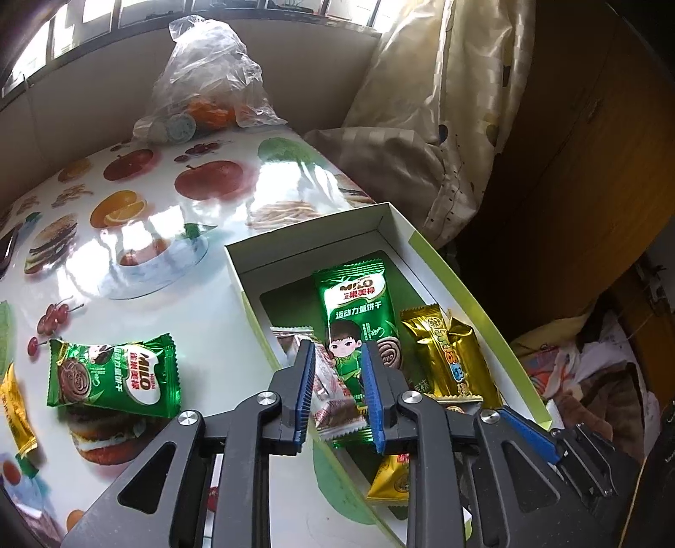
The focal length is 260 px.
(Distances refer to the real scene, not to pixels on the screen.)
The spot at (355, 60) from the spot at (434, 468), distance? Reply in plain English.
=> That's roughly 68.7cm.
From where this photo was taken, how far away is the spot at (355, 60)? Reply in plain English.
=> 43.7cm from the camera.
The spot at (505, 308) and the spot at (351, 404): which one is nearer to the camera? Reply in plain English.
=> Pretty sure it's the spot at (351, 404).
